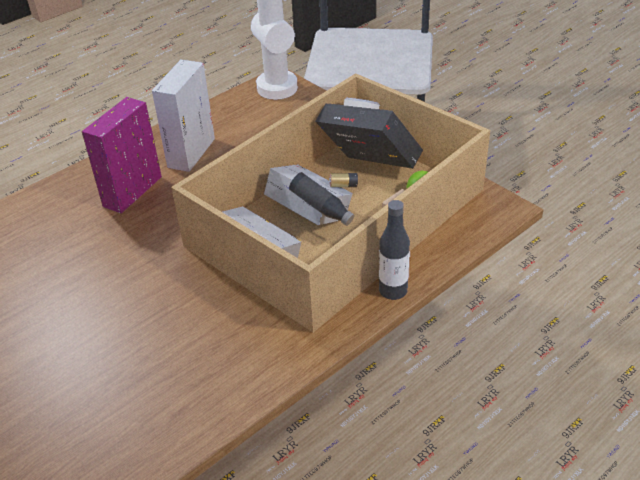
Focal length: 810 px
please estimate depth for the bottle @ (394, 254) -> Estimated at 5.3 feet.
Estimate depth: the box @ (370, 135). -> Its depth is about 6.1 feet.
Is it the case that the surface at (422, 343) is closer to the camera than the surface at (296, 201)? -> No.
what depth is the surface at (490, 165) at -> 10.4 feet, roughly.
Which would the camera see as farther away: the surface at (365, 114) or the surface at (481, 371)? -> That's the surface at (481, 371).
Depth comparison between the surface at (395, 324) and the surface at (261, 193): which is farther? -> The surface at (261, 193) is more distant.
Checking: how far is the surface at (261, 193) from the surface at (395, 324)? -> ~1.6 feet
